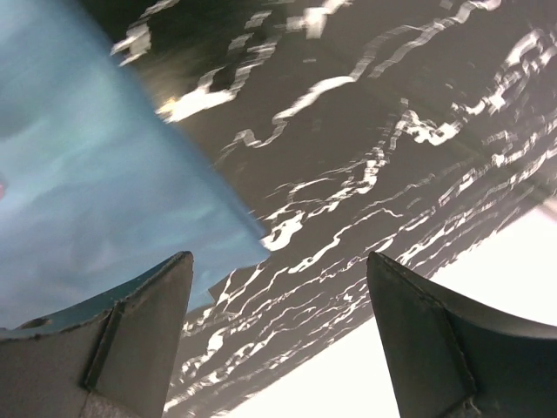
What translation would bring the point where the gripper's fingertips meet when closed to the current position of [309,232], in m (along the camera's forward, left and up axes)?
(0.126, -0.024, 0.003)

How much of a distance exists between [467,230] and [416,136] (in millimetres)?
209

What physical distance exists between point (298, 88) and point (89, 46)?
10.0 centimetres

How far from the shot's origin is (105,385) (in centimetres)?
7.6

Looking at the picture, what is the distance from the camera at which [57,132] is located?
14.8 centimetres

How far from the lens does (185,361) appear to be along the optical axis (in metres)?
0.328

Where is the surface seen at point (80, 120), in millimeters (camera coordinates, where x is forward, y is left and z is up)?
(148, 89, 40)

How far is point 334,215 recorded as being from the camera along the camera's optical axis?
0.275 metres

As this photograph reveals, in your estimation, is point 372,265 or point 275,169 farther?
point 275,169

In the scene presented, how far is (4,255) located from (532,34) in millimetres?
356

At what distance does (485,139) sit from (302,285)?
8.22 inches

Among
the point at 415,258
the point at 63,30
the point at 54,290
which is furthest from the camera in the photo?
the point at 415,258

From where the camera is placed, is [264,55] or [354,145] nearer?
[264,55]

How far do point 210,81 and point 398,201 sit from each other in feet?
0.662

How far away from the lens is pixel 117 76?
144mm

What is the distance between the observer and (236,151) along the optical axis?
0.644 feet

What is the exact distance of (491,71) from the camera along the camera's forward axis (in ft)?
0.795

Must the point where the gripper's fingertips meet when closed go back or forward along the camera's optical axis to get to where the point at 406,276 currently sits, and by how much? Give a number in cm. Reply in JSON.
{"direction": "back", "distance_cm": 4.0}

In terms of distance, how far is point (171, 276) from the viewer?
0.120 metres

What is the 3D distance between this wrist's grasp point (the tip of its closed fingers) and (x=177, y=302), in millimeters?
45

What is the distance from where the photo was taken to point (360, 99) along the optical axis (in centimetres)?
20.9

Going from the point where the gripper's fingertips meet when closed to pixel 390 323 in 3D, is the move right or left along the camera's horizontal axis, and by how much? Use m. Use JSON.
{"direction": "right", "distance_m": 0.039}

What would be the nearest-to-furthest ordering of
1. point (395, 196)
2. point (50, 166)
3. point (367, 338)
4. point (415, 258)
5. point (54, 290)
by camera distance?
point (50, 166) → point (54, 290) → point (395, 196) → point (415, 258) → point (367, 338)

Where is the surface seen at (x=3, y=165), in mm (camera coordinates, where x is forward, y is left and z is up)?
(147, 122, 20)

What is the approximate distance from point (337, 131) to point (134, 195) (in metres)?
0.127

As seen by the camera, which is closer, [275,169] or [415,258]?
[275,169]

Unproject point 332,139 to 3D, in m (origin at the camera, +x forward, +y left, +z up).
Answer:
(0.221, -0.033, 0.047)
